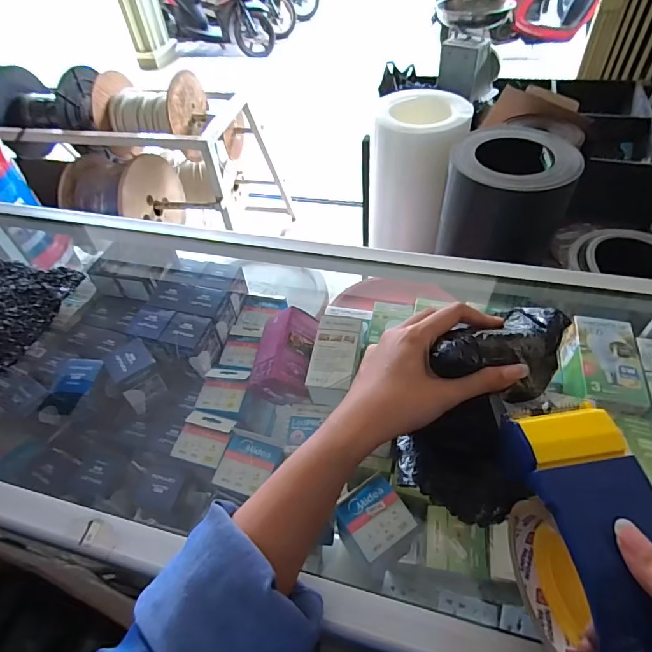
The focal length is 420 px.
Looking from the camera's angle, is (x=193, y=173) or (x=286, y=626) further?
(x=193, y=173)

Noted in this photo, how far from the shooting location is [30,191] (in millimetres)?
1124

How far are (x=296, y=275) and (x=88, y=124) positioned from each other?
1.04m

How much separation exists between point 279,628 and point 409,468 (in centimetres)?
13.9

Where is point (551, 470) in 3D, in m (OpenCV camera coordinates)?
(0.124, 0.080, 0.230)

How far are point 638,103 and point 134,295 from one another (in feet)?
6.57

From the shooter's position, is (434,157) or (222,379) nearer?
(222,379)

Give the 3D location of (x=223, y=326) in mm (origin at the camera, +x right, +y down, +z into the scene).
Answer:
(-145, 0, 590)

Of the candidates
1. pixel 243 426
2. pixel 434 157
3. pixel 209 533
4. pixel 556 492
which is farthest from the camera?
pixel 434 157

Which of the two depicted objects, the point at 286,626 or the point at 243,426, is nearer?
the point at 286,626

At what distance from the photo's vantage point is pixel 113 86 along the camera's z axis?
1.38 m

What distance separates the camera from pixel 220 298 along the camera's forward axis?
57.4 centimetres

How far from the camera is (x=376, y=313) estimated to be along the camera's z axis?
579 millimetres

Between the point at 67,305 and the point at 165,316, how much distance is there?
15.4 cm

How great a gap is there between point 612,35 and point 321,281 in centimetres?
178.9

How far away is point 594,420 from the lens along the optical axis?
0.816 feet

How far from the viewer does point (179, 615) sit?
0.757 ft

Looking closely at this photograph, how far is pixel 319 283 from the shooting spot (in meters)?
1.01

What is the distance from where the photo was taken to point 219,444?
0.50 meters

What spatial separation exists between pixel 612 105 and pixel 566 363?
1.85 meters

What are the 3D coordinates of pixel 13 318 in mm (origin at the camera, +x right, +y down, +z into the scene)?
(-362, -9, 484)

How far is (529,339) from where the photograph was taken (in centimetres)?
29.1

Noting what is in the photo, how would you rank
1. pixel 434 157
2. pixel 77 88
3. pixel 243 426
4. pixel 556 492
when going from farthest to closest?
pixel 77 88 > pixel 434 157 > pixel 243 426 > pixel 556 492
